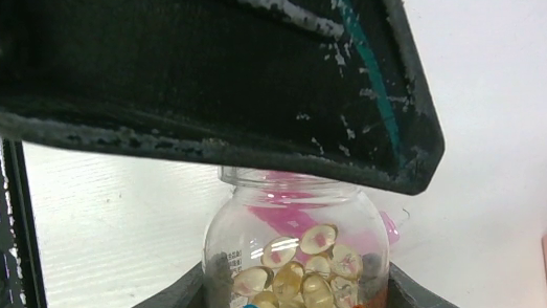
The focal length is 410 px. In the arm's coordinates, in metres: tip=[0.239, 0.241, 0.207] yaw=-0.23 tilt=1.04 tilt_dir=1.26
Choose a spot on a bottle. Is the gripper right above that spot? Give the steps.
Bottle: pixel (296, 251)
Where the gripper would land: (297, 260)
Gap right in the image ~ -0.008 m
Gap up in the image ~ -0.001 m
Image right, in the arm's axes = (cos(yaw), sin(yaw)) = (cos(-0.23), sin(-0.23)) = (0.974, -0.228)
Image up, in the arm's axes = (-sin(yaw), cos(yaw)) = (0.228, 0.974)
Move = gap right * image right + gap up * image up = -0.008 * (0.974, -0.228) + (-0.001) * (0.228, 0.974) = (-0.008, 0.001) m
Target = tip + move = (0.239, 0.241) + (-0.008, 0.001) = (0.231, 0.242) m
Distance to move = sqrt((-0.008)**2 + 0.001**2) = 0.008 m
Lined up (within 0.02 m)? 0.008 < 0.02, so yes
